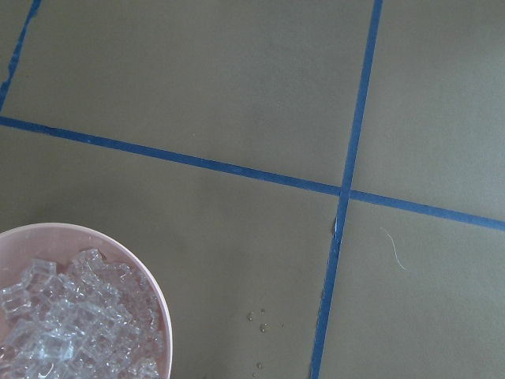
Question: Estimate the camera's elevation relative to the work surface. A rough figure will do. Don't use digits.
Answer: Thirty-nine centimetres.

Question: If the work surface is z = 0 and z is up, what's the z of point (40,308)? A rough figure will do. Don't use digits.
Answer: Four centimetres.

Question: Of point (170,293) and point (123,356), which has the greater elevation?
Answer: Point (123,356).

